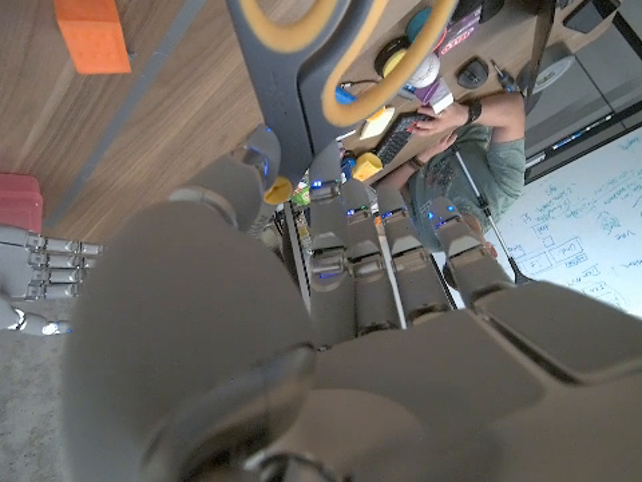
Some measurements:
The camera's distance to the point at (534, 197) is greater than its distance to the orange block at pixel (92, 32) by 54.9 in.
From the viewpoint of this photo, the point at (28, 127) is 15.6 in away.
Of the point at (130, 28) and the point at (281, 20), the more distant from the viewpoint is the point at (281, 20).
Of the point at (7, 43) and the point at (499, 54), the shallower in depth is the point at (7, 43).
The depth of the point at (435, 58) is 27.7 in.
